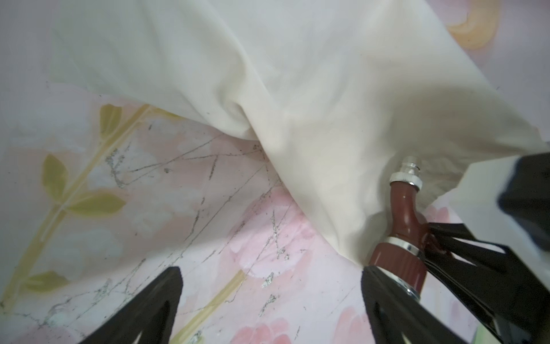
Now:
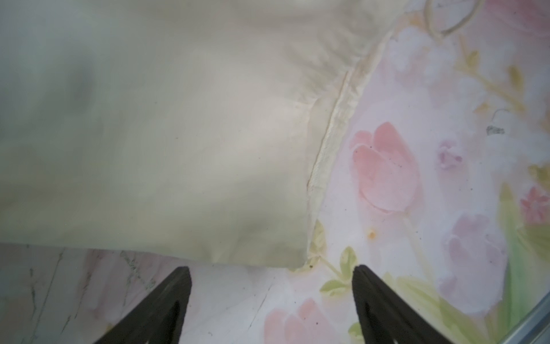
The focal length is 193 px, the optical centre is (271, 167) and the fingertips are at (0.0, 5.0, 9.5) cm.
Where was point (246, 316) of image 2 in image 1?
[331, 304]
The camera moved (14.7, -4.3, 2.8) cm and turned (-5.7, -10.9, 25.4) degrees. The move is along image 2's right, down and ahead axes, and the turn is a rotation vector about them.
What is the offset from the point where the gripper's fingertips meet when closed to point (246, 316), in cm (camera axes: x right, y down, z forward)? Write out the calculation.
In image 1: (331, 304)
Lens distortion: small
Corrected for the turn = (331, 304) rotated by (5.7, 10.9, -25.4) degrees = (422, 242)
Disparity in x = 422 - 246 = 176 px
Pixels from centre = 422 - 271 = 151 px
Depth = (focal length × move right - pixels from centre × move ahead) / disparity = (193 × 14.7 - 151 × 2.8) / 176 = (2837.1 - 422.8) / 176 = 2414.3 / 176 = 13.7 cm
Right of the camera ≈ -1.8 cm
Down from the camera ≈ 9.9 cm
From the fingertips = (right, down, depth) - fingertips = (-1.8, 9.9, 13.7) - (0.0, 5.0, 9.5) = (-1.8, 4.9, 4.2) cm
Would the fingertips close on that exact spot? no
